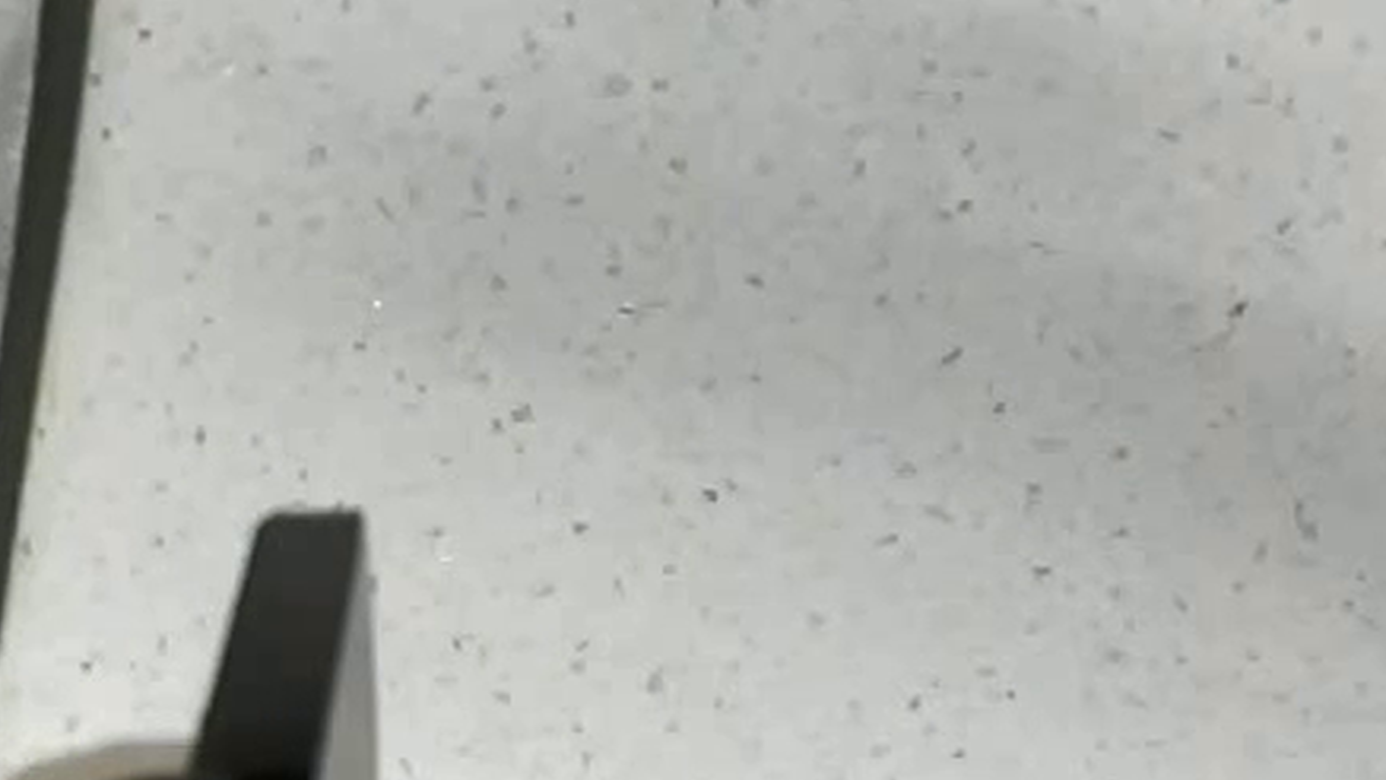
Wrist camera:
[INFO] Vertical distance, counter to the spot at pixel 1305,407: 0 millimeters.
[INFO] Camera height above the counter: 295 millimeters.
